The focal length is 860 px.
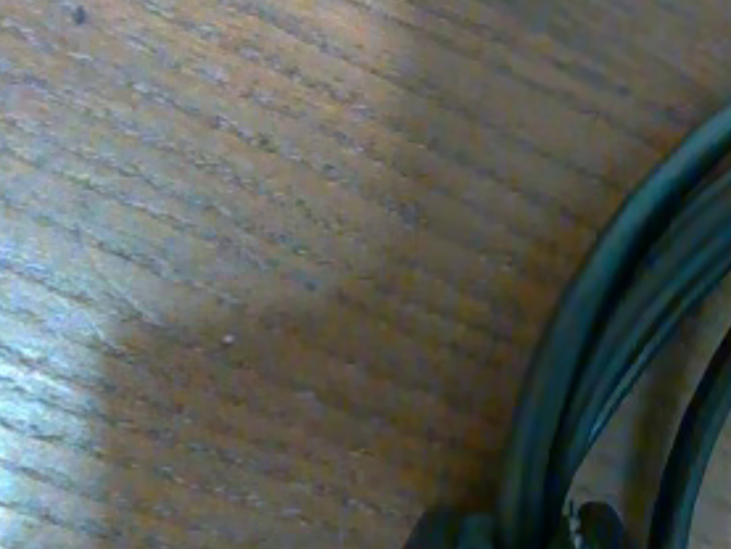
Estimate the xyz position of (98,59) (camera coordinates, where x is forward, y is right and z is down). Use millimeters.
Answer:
(91, -26, -22)

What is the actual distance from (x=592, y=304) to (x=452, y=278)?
0.052ft

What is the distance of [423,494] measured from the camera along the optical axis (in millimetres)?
98

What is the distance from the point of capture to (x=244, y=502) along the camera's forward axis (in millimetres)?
96

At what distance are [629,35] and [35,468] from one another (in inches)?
3.10

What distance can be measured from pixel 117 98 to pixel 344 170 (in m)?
0.023

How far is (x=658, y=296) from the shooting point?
9.4 centimetres

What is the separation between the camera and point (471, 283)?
0.316 ft

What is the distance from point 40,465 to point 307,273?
0.033m

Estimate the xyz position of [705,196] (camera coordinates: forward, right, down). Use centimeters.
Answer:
(9.4, 3.9, -0.9)

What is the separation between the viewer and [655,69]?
0.314 ft

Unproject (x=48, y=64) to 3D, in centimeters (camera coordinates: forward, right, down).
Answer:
(9.0, -3.0, -2.1)

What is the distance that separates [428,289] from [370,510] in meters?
0.026

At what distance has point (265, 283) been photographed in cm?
9.4

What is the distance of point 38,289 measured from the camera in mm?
92

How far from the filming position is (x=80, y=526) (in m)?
0.095

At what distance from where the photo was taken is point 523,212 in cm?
9.6
